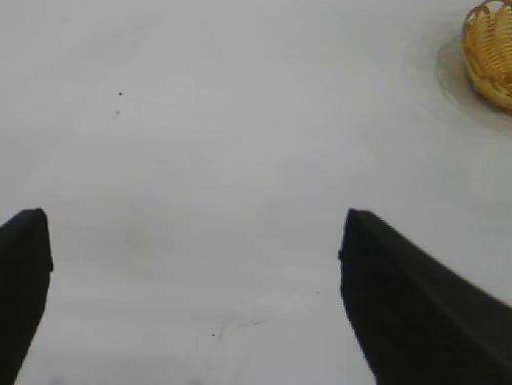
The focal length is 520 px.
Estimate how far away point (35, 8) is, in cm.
47.5
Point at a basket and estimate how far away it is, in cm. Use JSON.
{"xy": [493, 51], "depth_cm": 41.2}
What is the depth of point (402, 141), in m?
0.40
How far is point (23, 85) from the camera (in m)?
0.42
